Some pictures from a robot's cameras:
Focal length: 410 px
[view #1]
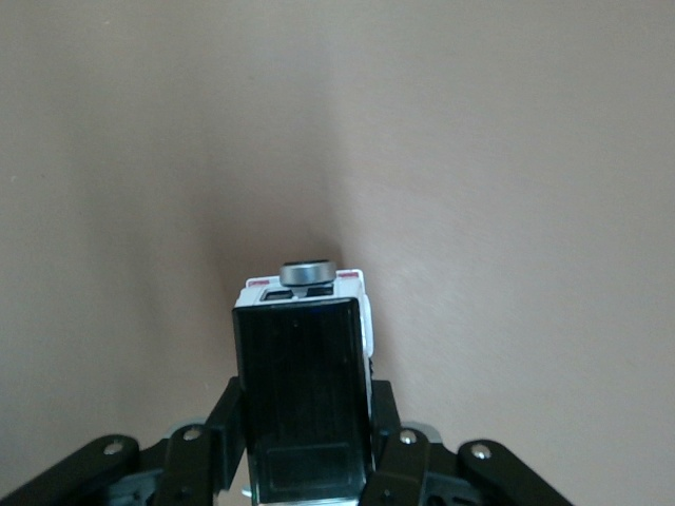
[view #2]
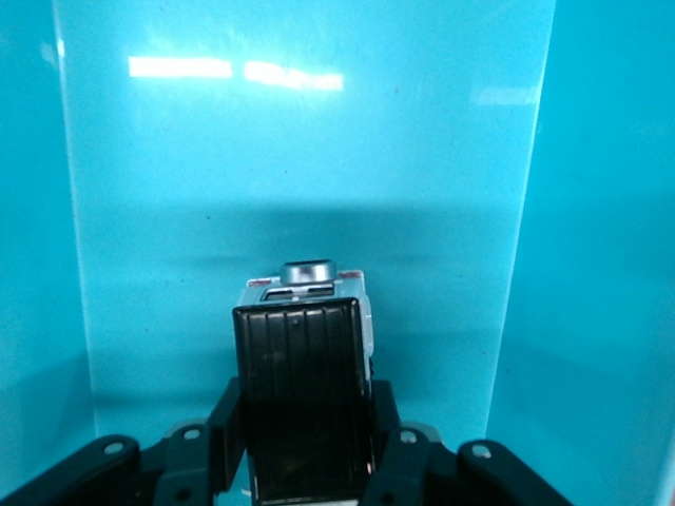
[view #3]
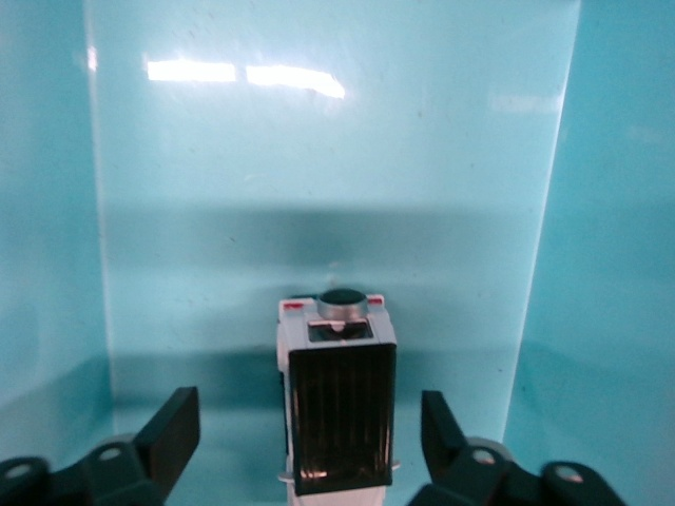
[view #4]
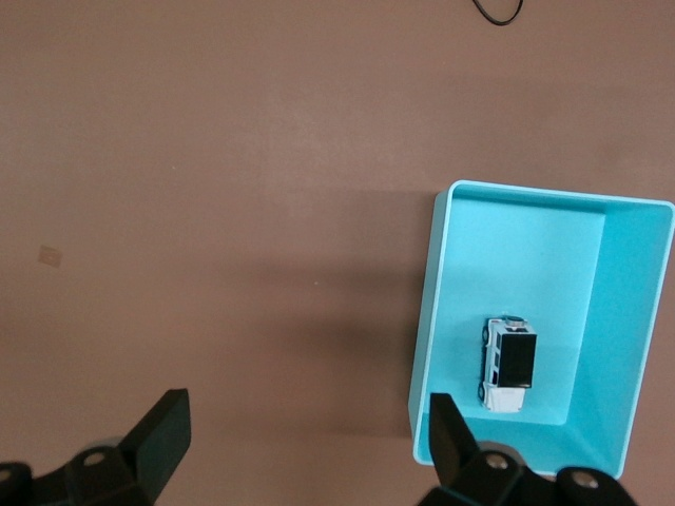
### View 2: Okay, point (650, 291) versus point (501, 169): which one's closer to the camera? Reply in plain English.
Comparing how far point (650, 291) and point (501, 169) are from the camera, the nearer is point (650, 291).

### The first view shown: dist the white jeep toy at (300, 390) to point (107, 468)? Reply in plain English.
Measured in 3D, the distance from the white jeep toy at (300, 390) to point (107, 468) is 5.9 centimetres.

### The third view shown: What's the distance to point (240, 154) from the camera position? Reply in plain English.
Seen from the camera, point (240, 154) lies at a depth of 18.7 centimetres.

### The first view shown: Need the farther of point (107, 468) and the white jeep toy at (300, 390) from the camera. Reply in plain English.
When point (107, 468) and the white jeep toy at (300, 390) are compared by camera distance, the farther is the white jeep toy at (300, 390).

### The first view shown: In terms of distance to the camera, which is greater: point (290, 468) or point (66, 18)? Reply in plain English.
Checking point (290, 468) against point (66, 18), the farther from the camera turns out to be point (66, 18).

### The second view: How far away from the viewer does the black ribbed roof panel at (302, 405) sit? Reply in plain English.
The black ribbed roof panel at (302, 405) lies at roughly 13.7 centimetres from the camera.

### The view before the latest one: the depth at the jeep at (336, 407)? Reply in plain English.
Relative to the camera, the jeep at (336, 407) sits at a depth of 16.6 centimetres.

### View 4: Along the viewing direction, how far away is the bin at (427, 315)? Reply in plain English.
Along the camera's viewing axis, the bin at (427, 315) is 47.3 centimetres out.

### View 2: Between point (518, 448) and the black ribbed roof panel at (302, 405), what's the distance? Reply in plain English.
distance from point (518, 448) to the black ribbed roof panel at (302, 405) is roughly 13.5 centimetres

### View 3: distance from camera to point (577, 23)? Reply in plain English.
Point (577, 23) sits 19.3 centimetres from the camera.

